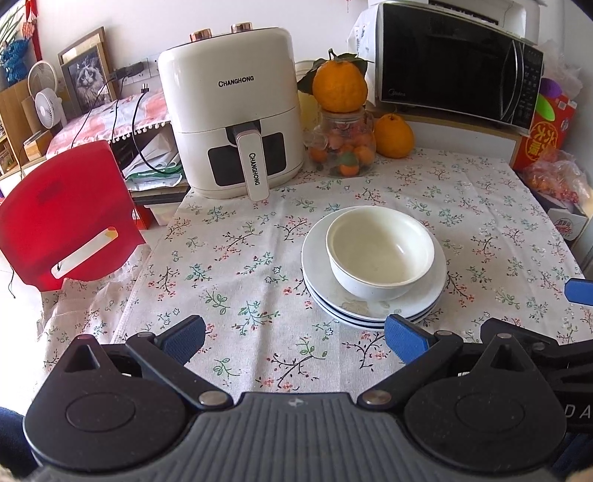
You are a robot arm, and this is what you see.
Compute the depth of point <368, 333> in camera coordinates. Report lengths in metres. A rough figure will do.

0.29 m

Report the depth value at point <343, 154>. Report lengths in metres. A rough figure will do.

0.49 m

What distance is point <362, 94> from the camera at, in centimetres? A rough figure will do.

42 cm

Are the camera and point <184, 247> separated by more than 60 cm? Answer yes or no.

No

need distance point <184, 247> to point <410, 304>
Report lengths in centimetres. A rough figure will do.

33 cm

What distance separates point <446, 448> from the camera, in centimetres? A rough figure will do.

4 cm

